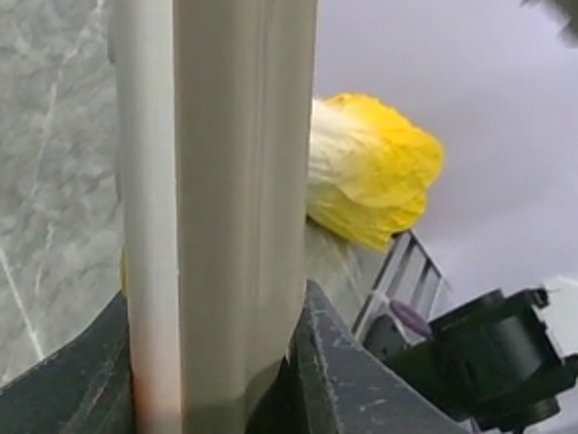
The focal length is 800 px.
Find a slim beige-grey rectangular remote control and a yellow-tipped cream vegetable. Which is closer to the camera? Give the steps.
Slim beige-grey rectangular remote control: pixel (222, 15), depth: about 7.5 cm
Yellow-tipped cream vegetable: pixel (374, 167), depth: about 62.2 cm
Depths: 7.5 < 62.2
Answer: slim beige-grey rectangular remote control
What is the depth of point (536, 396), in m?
0.498
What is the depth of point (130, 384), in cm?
9.6
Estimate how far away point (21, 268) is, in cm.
38.2
